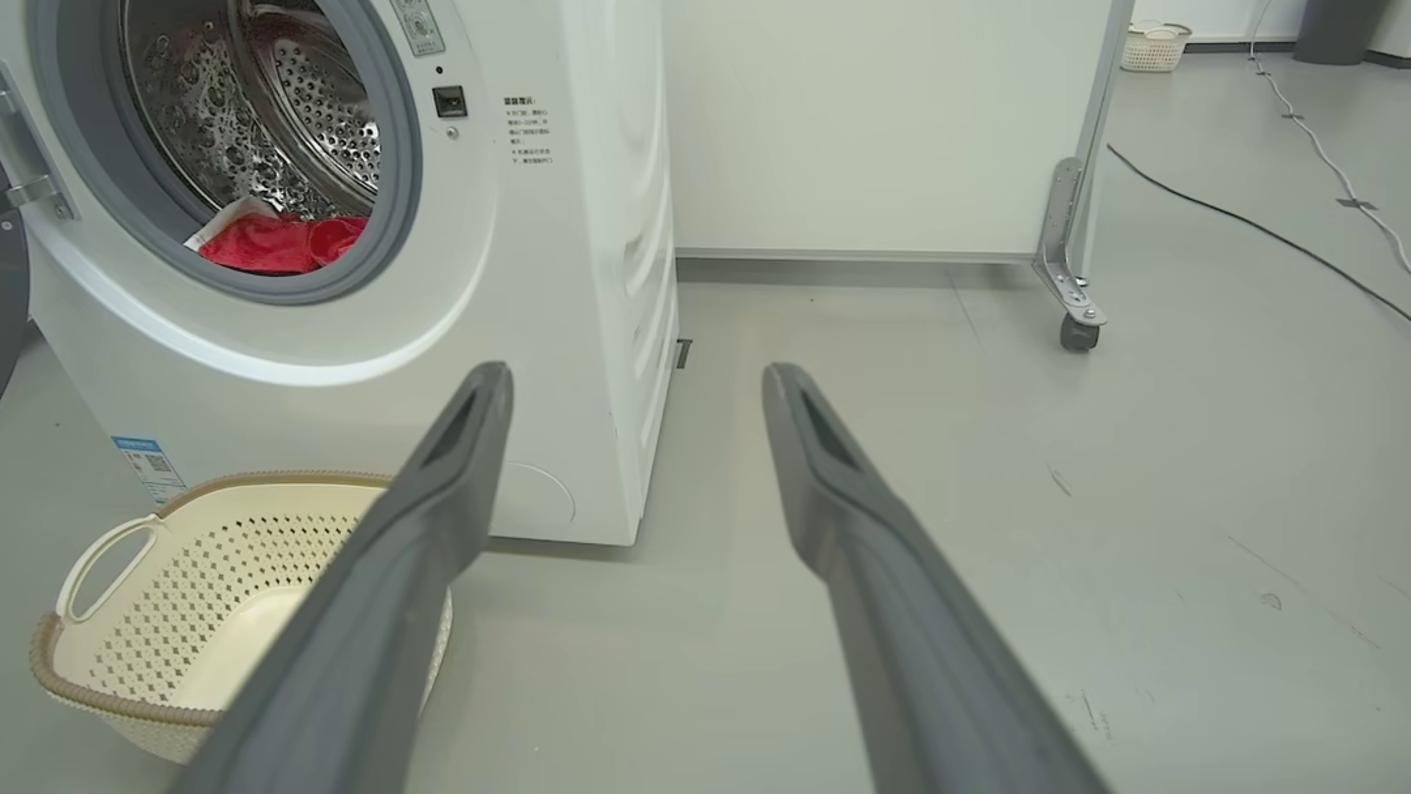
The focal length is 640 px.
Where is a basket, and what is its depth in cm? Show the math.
Pixel: (145, 658)
Endpoints: (95, 713), (268, 473)
Apparent size = √((268 - 95)² + (713 - 473)²) = 296 px
Real size ≈ 22.2 cm
Distance = focal length × real size / apparent size = 640 × 22.2 / 296 = 48.0 cm
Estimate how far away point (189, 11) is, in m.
0.61
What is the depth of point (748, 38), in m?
0.87
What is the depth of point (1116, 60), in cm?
79.8
